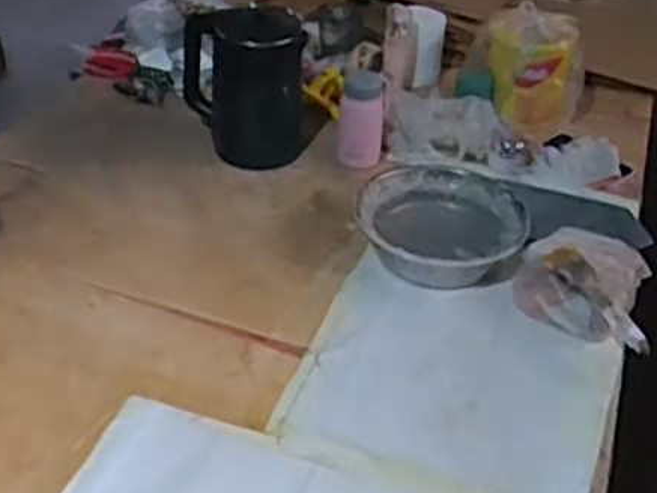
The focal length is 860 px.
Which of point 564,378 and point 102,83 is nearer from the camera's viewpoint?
point 564,378

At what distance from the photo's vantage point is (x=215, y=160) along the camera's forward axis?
53.24 inches

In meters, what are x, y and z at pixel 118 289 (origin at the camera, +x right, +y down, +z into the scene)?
(-0.273, 0.056, 1.117)

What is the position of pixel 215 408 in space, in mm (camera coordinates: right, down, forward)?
(-125, 179, 957)

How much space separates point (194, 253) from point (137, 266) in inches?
3.17

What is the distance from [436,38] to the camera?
63.67 inches

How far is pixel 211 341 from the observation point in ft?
3.423

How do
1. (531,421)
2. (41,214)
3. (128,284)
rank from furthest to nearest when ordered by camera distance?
(41,214)
(128,284)
(531,421)

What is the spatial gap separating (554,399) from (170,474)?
1.443 feet

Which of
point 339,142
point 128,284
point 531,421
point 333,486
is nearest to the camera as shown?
point 333,486

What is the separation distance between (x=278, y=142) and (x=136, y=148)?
23.0 cm

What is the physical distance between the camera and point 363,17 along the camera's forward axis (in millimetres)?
1721

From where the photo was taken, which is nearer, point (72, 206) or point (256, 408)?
point (256, 408)

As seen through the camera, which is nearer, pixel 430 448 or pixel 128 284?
pixel 430 448

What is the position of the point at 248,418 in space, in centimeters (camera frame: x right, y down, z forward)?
(-8.7, 18.8, 94.7)

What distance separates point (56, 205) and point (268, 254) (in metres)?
0.329

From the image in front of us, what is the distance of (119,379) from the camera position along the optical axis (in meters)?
0.987

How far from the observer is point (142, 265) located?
115.9 centimetres

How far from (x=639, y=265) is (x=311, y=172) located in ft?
1.734

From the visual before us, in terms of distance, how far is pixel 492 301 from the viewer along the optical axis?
114.4 cm

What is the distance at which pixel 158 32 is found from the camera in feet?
5.546

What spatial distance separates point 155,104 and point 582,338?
0.848 metres

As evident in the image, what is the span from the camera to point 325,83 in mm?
1542
